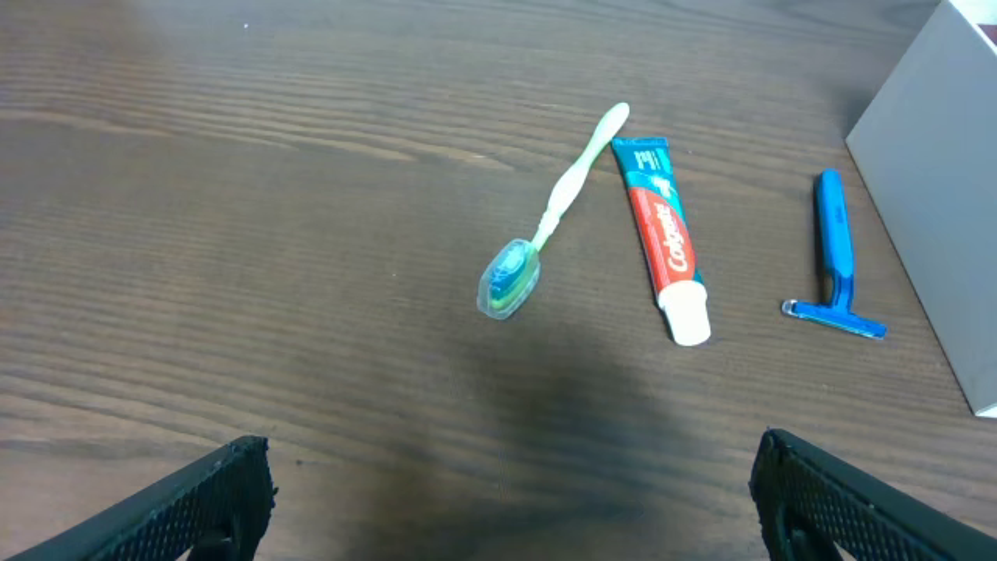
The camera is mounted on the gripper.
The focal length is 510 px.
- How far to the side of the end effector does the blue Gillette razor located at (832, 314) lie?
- right: 15.5 centimetres
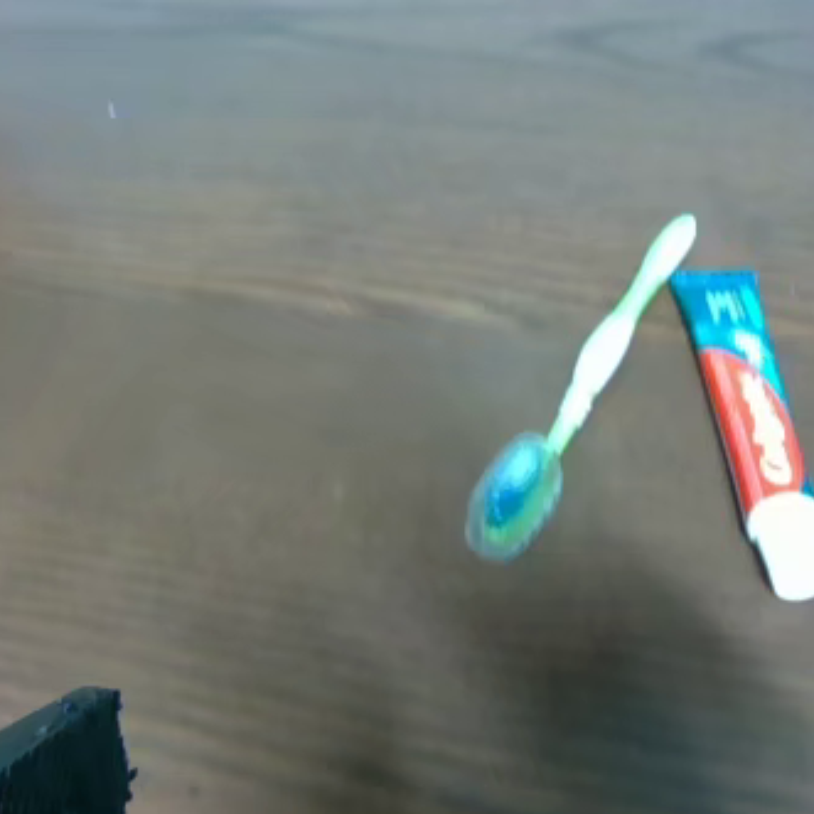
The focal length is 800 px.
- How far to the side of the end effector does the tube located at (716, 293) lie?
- right: 8.7 centimetres
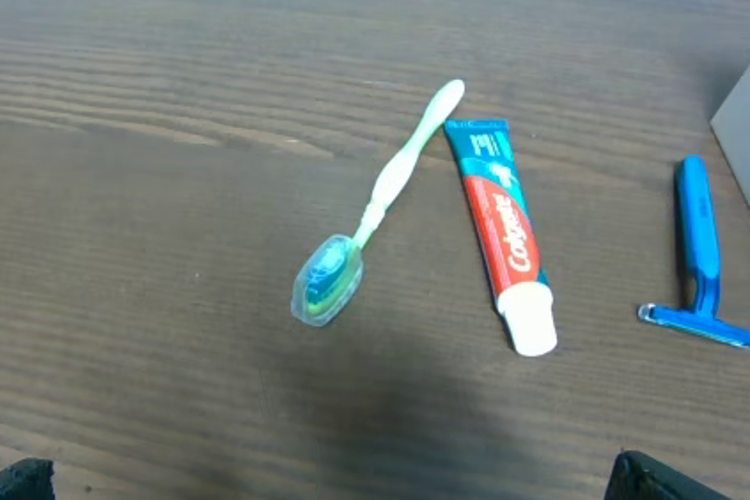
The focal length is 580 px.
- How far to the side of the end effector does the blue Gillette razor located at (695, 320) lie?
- right: 15.5 centimetres
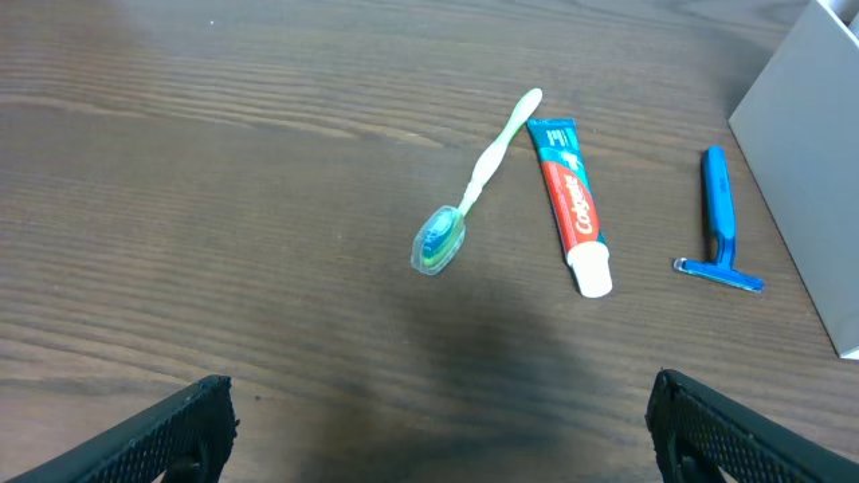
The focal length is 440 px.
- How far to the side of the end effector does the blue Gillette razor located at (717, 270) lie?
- right: 15.5 centimetres
